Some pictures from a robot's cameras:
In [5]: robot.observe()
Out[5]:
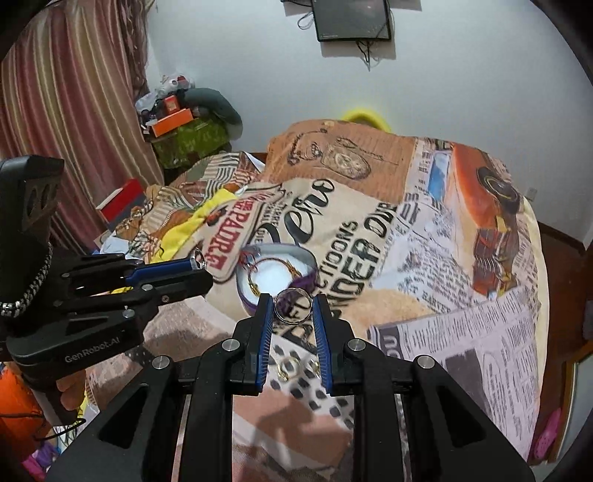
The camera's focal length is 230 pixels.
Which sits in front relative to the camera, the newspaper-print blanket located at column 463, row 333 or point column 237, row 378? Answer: point column 237, row 378
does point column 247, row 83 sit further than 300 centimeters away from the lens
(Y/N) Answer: N
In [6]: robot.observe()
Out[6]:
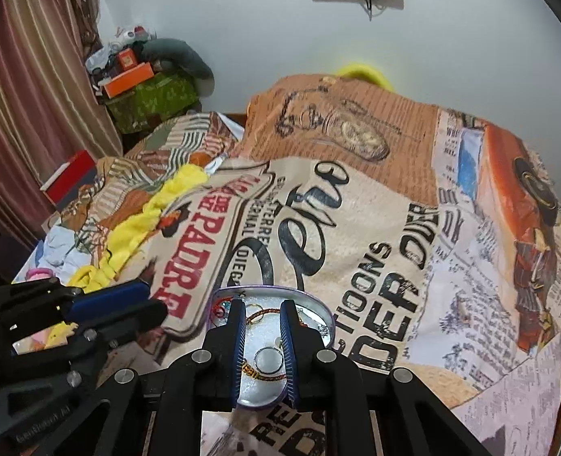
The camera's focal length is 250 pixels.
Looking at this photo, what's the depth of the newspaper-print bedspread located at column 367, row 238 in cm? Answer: 24.3
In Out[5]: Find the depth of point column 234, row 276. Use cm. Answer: 30.8
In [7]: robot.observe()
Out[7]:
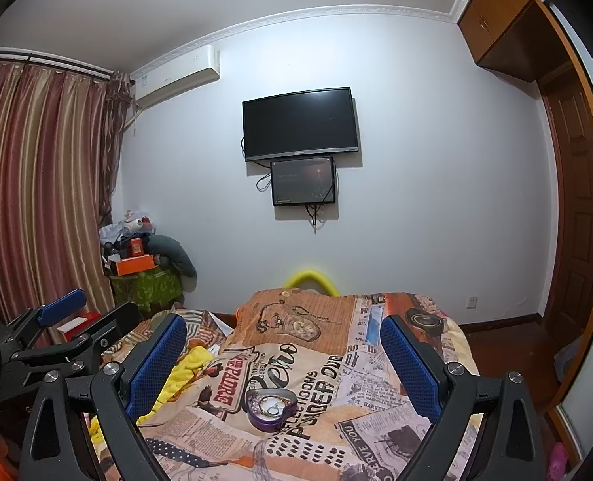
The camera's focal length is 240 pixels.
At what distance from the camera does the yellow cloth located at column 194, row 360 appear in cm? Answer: 67.2
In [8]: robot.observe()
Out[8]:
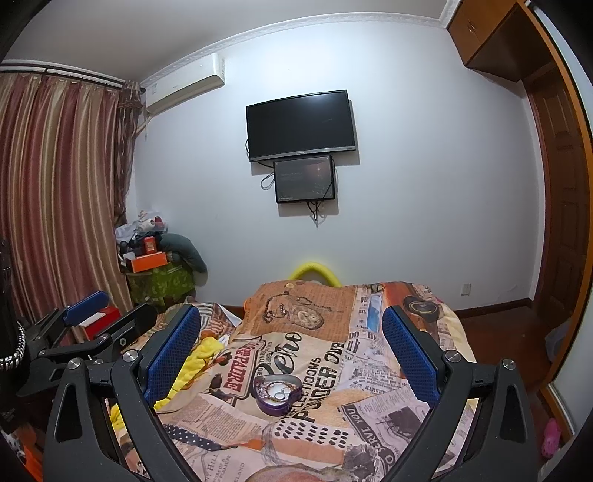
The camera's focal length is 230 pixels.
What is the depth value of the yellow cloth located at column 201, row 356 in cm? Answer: 64.5
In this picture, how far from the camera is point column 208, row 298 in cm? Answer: 195.4
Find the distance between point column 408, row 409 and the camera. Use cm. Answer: 32.2
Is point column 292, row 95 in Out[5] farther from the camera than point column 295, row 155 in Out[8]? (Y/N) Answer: N
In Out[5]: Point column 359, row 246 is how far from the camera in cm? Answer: 31.0
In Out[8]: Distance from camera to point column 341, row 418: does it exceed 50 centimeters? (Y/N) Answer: N
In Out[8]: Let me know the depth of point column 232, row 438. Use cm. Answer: 28.0
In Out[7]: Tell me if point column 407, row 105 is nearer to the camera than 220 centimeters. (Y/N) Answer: Y
